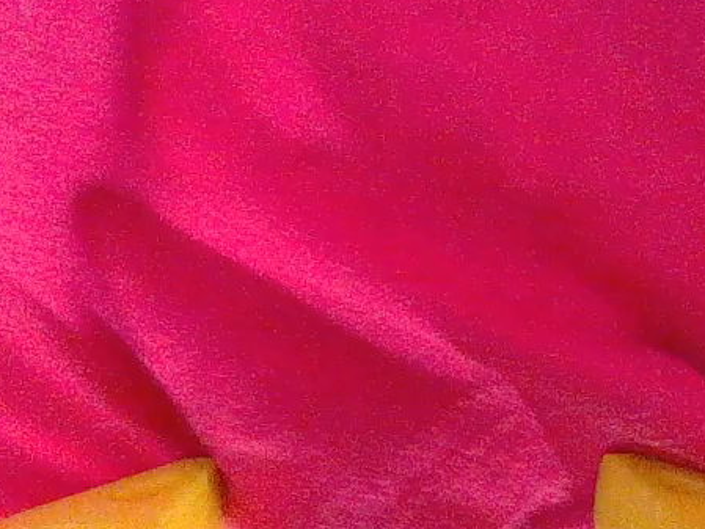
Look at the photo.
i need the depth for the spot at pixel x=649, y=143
73 millimeters

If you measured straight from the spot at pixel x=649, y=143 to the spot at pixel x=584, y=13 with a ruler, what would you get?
18 millimeters

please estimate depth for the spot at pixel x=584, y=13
70 millimeters

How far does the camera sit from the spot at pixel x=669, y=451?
82 millimeters

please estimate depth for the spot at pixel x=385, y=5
72 millimeters

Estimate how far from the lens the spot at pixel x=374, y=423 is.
90 millimeters

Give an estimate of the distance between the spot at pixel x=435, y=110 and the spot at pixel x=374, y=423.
45 millimeters

